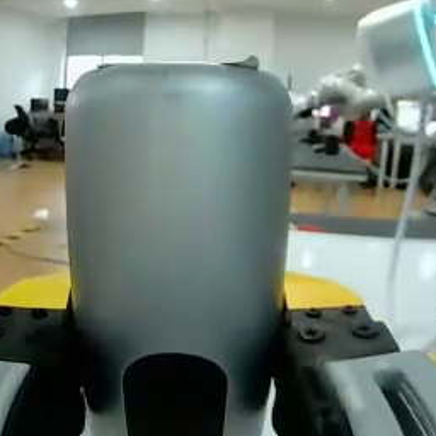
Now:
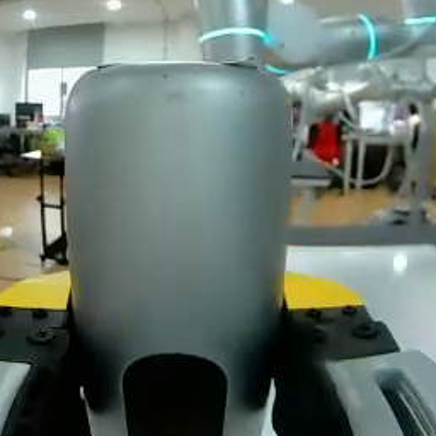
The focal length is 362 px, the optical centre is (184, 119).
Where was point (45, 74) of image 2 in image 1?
[85, 60]
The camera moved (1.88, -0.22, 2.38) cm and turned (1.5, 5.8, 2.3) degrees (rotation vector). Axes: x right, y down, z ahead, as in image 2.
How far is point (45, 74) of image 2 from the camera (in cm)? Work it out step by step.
Match in image 1: (85, 60)
Lens distortion: too large to triangulate
Depth ≈ 541.5 cm
